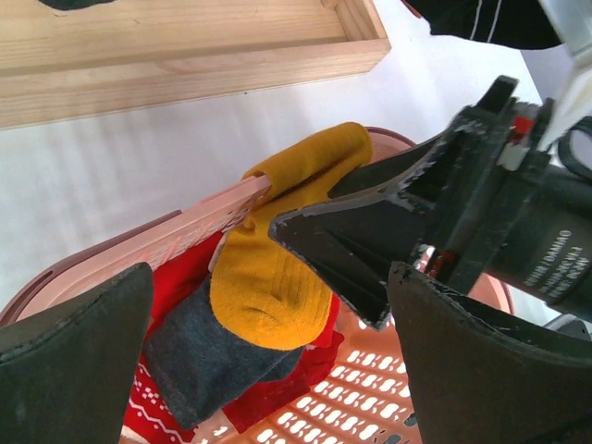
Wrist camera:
Looking through the camera, the spot at pixel <127, 43> is about 387 millimetres away.
Given the spot at pixel <111, 410> and the spot at pixel <70, 129>, the farther one from the lens is the spot at pixel <70, 129>.
In the real scene, the spot at pixel <111, 410> and the spot at pixel <524, 227> are separated by 163 millimetres, point to point.
The spot at pixel <524, 227> sits 165 millimetres from the camera.
In this image, the spot at pixel <217, 279> is behind the spot at pixel <11, 366> by roughly 190 millimetres.
Seen from the camera, the spot at pixel <191, 365> lies at a depth of 278 millimetres.
The straight-line distance between the spot at pixel <70, 129> and the spot at pixel <127, 43> is 107 millimetres.
